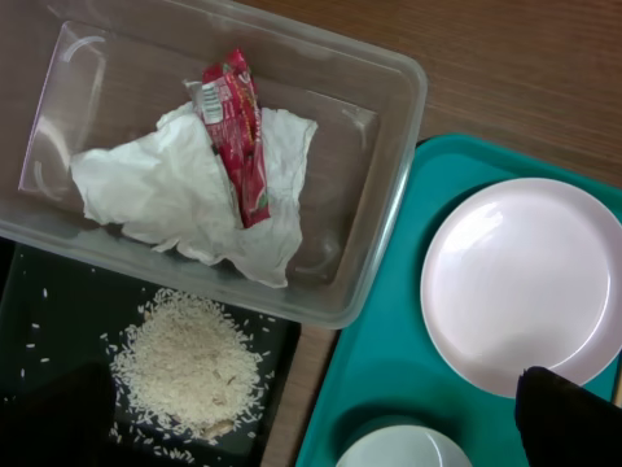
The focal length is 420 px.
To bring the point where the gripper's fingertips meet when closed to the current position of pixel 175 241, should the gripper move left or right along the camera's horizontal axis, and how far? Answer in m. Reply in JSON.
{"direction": "left", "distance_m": 0.108}

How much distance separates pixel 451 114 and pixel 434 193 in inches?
2.82

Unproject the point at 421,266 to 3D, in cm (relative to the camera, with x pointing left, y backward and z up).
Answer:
(-9.8, -37.0, -2.9)

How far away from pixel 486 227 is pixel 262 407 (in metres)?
0.253

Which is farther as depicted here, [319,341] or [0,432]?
[319,341]

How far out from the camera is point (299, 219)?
14.51 inches

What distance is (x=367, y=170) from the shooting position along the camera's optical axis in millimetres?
369

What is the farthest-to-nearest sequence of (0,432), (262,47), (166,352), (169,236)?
(166,352) → (169,236) → (262,47) → (0,432)

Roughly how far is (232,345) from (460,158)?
25.9 cm

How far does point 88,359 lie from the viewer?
1.222 feet

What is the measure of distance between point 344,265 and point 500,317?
0.483ft

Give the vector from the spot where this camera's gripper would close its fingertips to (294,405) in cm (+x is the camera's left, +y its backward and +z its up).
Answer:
(1.5, -28.0, -12.0)

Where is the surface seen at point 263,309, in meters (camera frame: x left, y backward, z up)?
(0.031, -0.276, -0.049)

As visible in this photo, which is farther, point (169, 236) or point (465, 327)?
point (465, 327)

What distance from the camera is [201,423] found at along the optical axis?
14.64 inches

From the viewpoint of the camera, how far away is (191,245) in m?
0.334

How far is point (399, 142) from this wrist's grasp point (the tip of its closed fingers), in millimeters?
214

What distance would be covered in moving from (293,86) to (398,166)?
0.141 m

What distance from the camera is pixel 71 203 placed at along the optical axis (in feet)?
1.211

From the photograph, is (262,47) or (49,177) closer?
(262,47)

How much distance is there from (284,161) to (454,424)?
27.9cm

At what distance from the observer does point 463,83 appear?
1.209ft

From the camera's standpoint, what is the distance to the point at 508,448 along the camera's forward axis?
374mm

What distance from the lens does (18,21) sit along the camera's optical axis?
32.2 centimetres

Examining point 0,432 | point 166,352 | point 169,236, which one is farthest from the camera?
point 166,352

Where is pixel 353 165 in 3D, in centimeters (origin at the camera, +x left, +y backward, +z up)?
(-3.7, -36.9, 5.9)

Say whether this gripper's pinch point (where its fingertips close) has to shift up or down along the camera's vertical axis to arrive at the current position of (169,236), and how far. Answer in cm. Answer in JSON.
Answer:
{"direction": "up", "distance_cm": 3.1}
